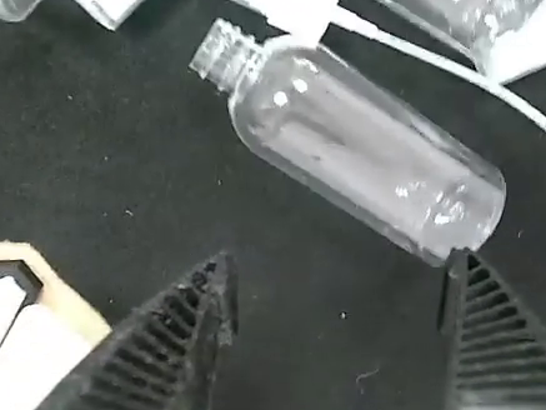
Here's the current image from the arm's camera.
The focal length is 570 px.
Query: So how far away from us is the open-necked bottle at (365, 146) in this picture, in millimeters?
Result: 191mm
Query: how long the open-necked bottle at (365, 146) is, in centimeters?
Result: 12.0cm
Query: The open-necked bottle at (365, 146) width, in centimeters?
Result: 4.2cm
